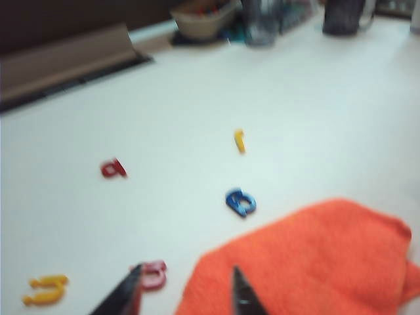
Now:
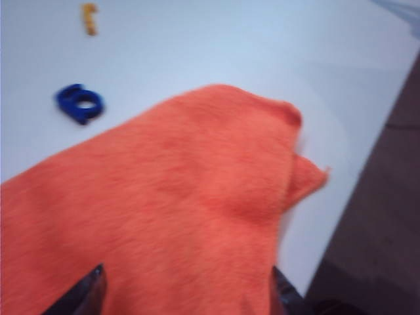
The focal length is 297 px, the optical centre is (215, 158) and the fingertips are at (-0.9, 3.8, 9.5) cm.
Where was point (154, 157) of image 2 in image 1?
[300, 250]
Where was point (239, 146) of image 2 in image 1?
[361, 249]
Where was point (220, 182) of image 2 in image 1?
[347, 275]
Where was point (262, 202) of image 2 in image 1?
[382, 295]
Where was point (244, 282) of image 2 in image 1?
out of view
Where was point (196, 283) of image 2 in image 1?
out of view
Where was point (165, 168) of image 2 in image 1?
[308, 259]
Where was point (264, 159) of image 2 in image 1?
[381, 262]
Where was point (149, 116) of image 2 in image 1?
[294, 219]
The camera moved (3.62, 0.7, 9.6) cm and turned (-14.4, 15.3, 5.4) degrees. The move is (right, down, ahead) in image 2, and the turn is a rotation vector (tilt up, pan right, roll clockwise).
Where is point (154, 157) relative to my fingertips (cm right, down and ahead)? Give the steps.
Same point in image 1: (300, 250)
Lens distortion: small
With the camera's turn undone = (300, 250) rotated by (14.4, -15.3, -5.4) degrees = (221, 166)
Disparity in x = 221 − 154 = 67 px
Pixels from centre = 221 − 215 = 6 px
Depth = (focal length × move right − pixels from centre × move ahead) ÷ disparity = (297 × 3.62 − 6 × 9.6) ÷ 67 = (1075.14 − 57.6) ÷ 67 = 1017.54 ÷ 67 = 15.2 cm
Right of the camera = (x − centre x) × depth ÷ focal length = (154 − 215) × 15.2 ÷ 297 = -3.1 cm
Down from the camera = (y − centre y) × depth ÷ focal length = (157 − 158) × 15.2 ÷ 297 = -0.1 cm
From the fingertips = (right, down, depth) − fingertips = (-3.1, -0.1, 15.2) − (-0.9, 3.8, 9.5) = (-2.2, -3.9, 5.7) cm
Is that point where the fingertips would close? no
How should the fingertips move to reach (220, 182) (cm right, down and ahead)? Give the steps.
Same point in image 1: (347, 275)
Lens distortion: small
With the camera's turn undone = (347, 275) rotated by (14.4, -15.3, -5.4) degrees = (261, 182)
Disparity in x = 261 − 220 = 41 px
Pixels from centre = 261 − 215 = 46 px
Depth = (focal length × move right − pixels from centre × move ahead) ÷ disparity = (297 × 3.62 − 46 × 9.6) ÷ 41 = (1075.14 − 441.6) ÷ 41 = 633.54 ÷ 41 = 15.5 cm
Right of the camera = (x − centre x) × depth ÷ focal length = (220 − 215) × 15.5 ÷ 297 = 0.3 cm
Down from the camera = (y − centre y) × depth ÷ focal length = (182 − 158) × 15.5 ÷ 297 = 1.3 cm
From the fingertips = (right, down, depth) − fingertips = (0.3, 1.3, 15.5) − (-0.9, 3.8, 9.5) = (1.2, -2.5, 6.0) cm
Is that point where the fingertips would close? no
